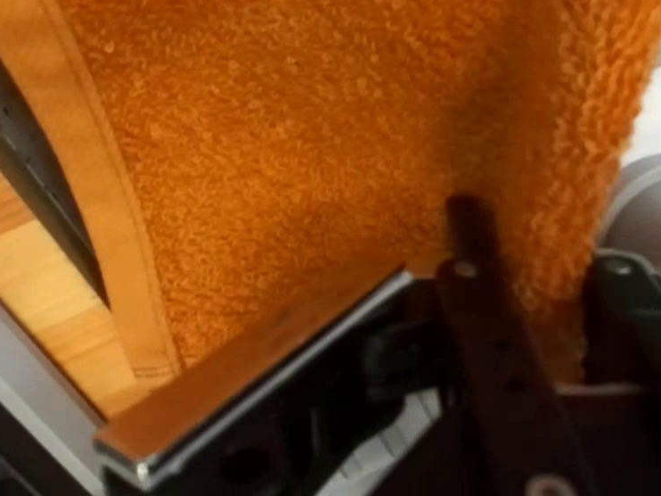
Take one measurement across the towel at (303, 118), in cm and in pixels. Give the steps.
Real size ≈ 12.6 cm
Edges: (38, 118), (633, 118)
Size in pixels = 633 - 38 = 595 px
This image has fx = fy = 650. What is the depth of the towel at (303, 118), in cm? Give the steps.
Depth = focal length * real size / size in pixels = 650 * 12.6 / 595 = 13.8 cm
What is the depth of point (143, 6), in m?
0.135
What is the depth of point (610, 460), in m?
0.082
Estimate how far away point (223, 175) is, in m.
0.155
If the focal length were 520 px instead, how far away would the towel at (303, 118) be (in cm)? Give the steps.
Depth = focal length * real size / size in pixels = 520 * 12.6 / 595 = 11.0 cm
